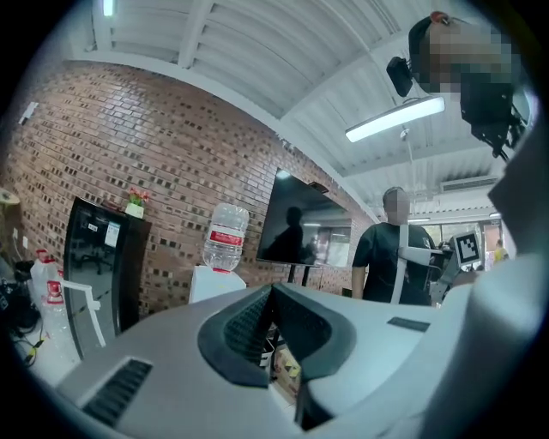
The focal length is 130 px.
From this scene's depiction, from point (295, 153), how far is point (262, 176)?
0.73 m

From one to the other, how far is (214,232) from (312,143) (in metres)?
2.30

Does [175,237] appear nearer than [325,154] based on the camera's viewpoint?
Yes

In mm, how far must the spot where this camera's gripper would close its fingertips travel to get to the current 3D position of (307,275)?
1396

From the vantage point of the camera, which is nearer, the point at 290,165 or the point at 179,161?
the point at 179,161

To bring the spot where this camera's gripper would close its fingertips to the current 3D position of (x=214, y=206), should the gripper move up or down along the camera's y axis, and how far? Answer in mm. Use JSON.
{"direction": "up", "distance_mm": 152}

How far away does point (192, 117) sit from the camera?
94.9 cm

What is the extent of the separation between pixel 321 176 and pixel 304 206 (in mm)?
1224

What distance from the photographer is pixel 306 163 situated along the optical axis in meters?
1.88

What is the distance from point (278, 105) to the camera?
157.0 centimetres

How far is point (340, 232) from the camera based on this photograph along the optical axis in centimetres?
151.2

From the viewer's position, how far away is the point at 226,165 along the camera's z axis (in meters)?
1.16

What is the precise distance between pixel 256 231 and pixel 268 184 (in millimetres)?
540

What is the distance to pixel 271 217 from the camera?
949mm

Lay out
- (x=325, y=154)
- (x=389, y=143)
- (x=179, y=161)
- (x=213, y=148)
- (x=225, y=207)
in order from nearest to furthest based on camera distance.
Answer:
(x=225, y=207)
(x=179, y=161)
(x=213, y=148)
(x=389, y=143)
(x=325, y=154)

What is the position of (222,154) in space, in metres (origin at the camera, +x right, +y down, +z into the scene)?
(-0.528, -0.611, 1.137)

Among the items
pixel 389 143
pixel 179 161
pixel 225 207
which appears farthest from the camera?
pixel 389 143

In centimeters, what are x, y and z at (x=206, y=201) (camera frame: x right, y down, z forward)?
(-61.2, -13.4, 103.9)

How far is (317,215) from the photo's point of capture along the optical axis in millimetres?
1257

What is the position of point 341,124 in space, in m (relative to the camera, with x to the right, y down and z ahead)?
(1.010, -1.442, 1.636)

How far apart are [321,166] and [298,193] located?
1.33m

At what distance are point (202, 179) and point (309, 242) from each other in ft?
3.67

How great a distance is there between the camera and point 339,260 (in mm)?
1469

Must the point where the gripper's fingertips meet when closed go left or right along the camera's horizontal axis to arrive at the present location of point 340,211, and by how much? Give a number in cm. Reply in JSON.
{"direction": "right", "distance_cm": 78.6}

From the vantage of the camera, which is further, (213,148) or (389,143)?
(389,143)

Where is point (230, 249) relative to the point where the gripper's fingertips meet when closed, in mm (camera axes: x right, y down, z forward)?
(-302, 149, 672)
